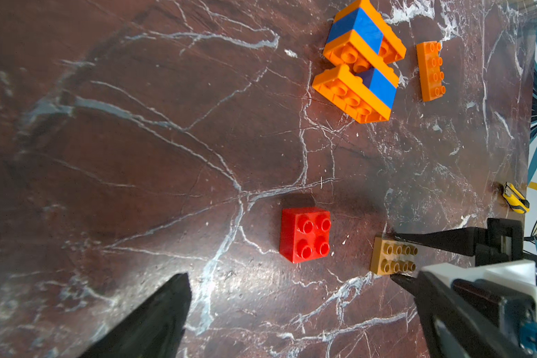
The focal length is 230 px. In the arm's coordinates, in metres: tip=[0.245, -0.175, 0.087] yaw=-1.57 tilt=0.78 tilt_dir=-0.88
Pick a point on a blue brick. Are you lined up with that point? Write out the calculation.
Blue brick: at (356, 20)
Where the gripper would land if lowered vertically: (234, 232)
Offset right in the picture ≈ 0.081 m
Offset up in the picture ≈ 0.142 m
Picture right, in the arm's axes = (cos(yaw), sin(yaw)) = (cos(-1.57), sin(-1.57)) = (0.001, -1.000)
Picture up, in the arm's axes = (-sin(yaw), cos(yaw)) = (1.000, 0.001)
Move = offset right · picture right + offset up · picture up = 0.081 · (0.001, -1.000) + 0.142 · (1.000, 0.001) = (0.142, -0.081) m
Target = tip + move = (0.245, -0.175) + (0.142, -0.081) = (0.387, -0.256) m
Distance to move = √(0.142² + (-0.081)²) = 0.163 m
Lined up (within 0.02 m)? 0.163 ≥ 0.02, so no
